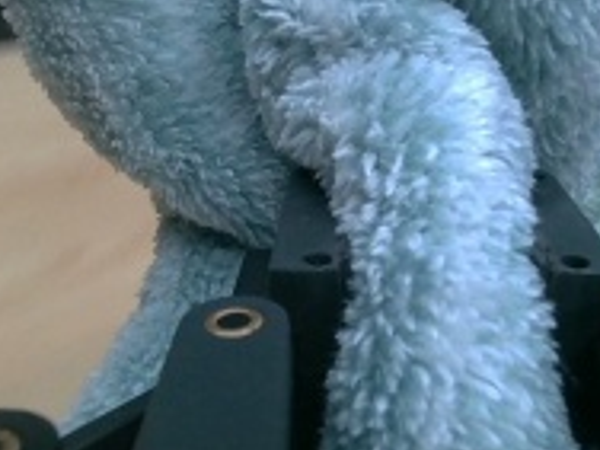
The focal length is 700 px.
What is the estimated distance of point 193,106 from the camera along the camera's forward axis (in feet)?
0.316

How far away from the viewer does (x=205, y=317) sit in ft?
0.239

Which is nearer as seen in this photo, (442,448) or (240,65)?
(442,448)

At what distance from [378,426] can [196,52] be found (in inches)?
2.19

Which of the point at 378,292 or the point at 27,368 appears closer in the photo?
the point at 378,292

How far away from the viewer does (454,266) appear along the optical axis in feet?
0.230

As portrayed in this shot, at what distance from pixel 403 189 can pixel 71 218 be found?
0.321 m

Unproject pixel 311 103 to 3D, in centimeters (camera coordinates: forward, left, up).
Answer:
(8.7, -0.2, 1.5)

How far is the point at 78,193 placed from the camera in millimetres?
389

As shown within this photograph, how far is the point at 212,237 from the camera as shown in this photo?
10.5 centimetres

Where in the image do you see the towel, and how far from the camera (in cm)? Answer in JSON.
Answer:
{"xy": [422, 81], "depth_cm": 7.9}

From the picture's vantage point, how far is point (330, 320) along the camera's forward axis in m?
0.078

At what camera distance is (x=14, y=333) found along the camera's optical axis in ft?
0.990

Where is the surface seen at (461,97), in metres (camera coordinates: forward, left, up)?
(0.077, -0.018, 0.015)

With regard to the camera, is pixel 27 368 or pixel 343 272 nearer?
pixel 343 272

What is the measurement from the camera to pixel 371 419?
0.068 m

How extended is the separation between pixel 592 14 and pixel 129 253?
0.981 ft
